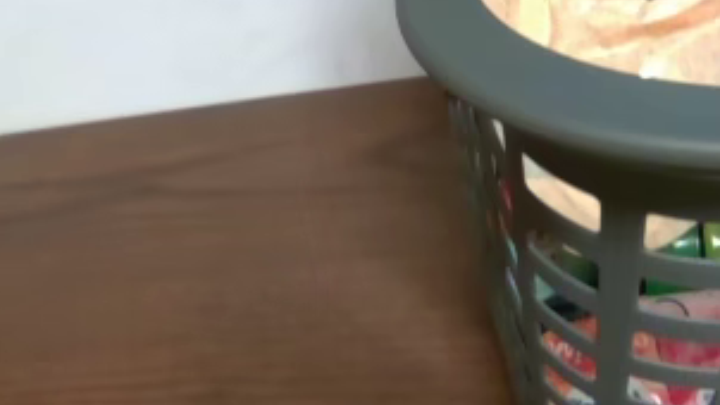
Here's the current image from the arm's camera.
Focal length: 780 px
the depth at the container @ (654, 91)?
a. 291 mm b. 71 mm c. 144 mm
Answer: c. 144 mm
Guess how far the spot at pixel (225, 22) is from the lens.
a. 637 mm b. 373 mm c. 219 mm
Answer: a. 637 mm
I need the depth offset of the spot at pixel (58, 194) relative to the spot at pixel (556, 229), please.
a. 3347 mm b. 418 mm c. 837 mm d. 1674 mm
Answer: b. 418 mm
Say whether the spot at pixel (220, 237) is located less than 400 mm from the camera that shot this.
a. Yes b. No
Answer: b. No
For my depth test, please say which of the spot at pixel (303, 65) and the spot at pixel (678, 60) is the farther object.
a. the spot at pixel (303, 65) b. the spot at pixel (678, 60)
Answer: a. the spot at pixel (303, 65)
The spot at pixel (22, 58) is how far from the camera?
a. 652 mm b. 415 mm
Answer: a. 652 mm
Please estimate how far the spot at pixel (303, 65) lies from the container @ (654, 91).
a. 540 mm b. 361 mm
Answer: a. 540 mm
